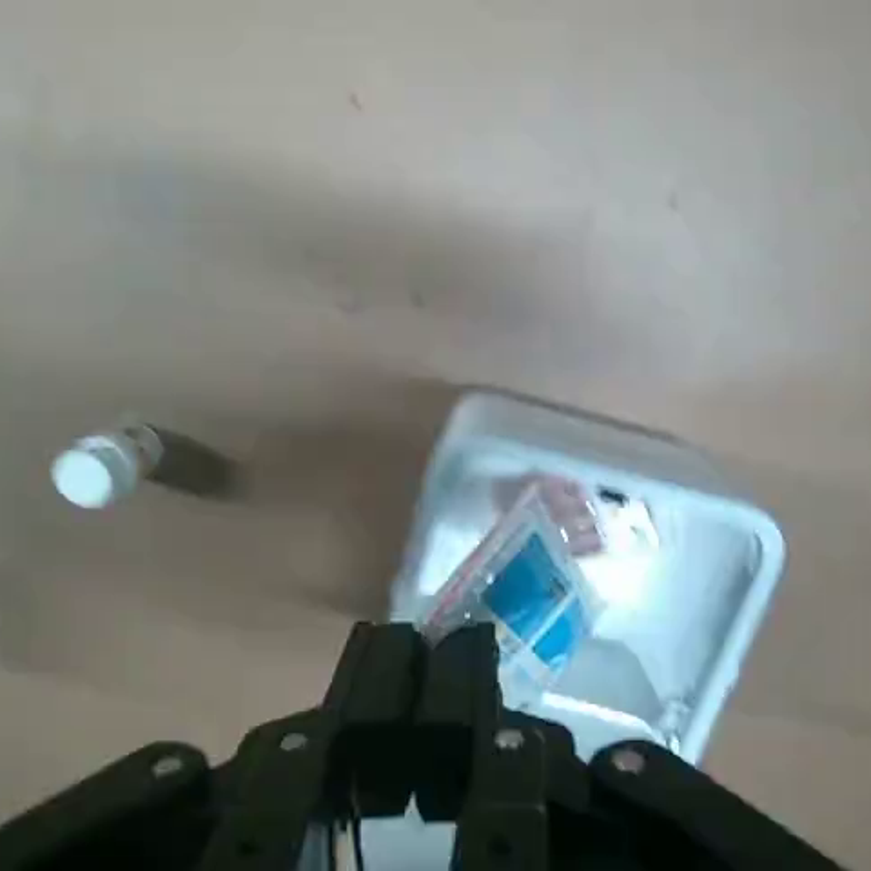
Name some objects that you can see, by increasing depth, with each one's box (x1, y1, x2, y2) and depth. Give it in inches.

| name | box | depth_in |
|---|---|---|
| white capped bottle | [51, 425, 165, 510] | 13.6 |
| white plastic tray | [392, 392, 786, 764] | 14.0 |

